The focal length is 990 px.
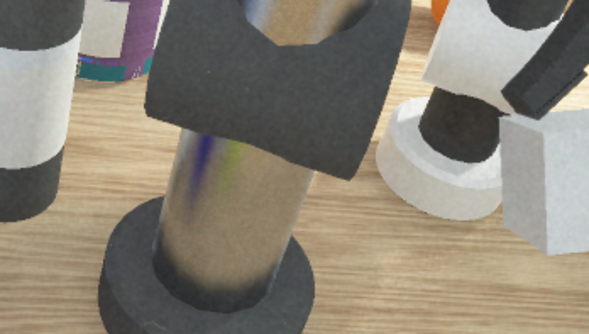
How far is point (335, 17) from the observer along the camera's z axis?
36.3 cm

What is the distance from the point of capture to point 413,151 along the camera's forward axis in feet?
1.967

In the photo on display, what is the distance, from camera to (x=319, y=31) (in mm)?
365

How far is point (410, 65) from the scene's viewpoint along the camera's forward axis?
28.83 inches

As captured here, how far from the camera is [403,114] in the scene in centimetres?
62.5

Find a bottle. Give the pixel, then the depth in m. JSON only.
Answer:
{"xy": [19, 11], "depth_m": 0.432}

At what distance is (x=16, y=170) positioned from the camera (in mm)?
497
